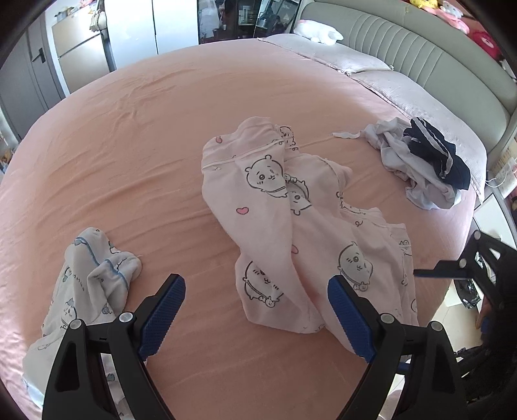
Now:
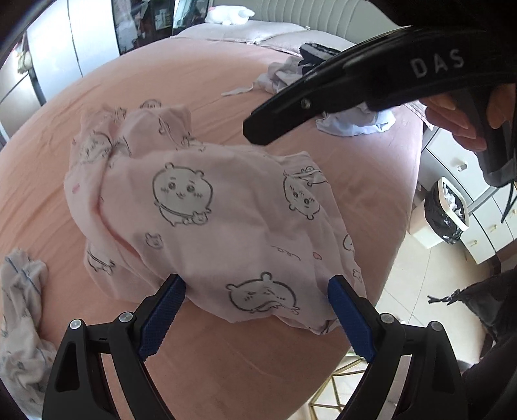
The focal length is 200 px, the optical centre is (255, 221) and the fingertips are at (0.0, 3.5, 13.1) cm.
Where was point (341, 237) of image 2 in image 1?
[411, 300]
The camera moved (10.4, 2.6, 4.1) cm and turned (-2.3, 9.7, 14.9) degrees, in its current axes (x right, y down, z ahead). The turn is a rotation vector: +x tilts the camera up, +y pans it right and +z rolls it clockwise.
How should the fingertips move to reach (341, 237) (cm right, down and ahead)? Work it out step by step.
Match in image 1: (411, 300)
Lens distortion: too large to triangulate
Depth by eye: about 17.4 cm
Right of the camera: about 7.9 cm
Down from the camera: about 1.6 cm
Offset = (right, down, depth) - fingertips = (7.9, 1.6, 17.4) - (0.0, 3.5, 13.1) = (7.9, -1.9, 4.3) cm
Would the fingertips close on that exact spot? no
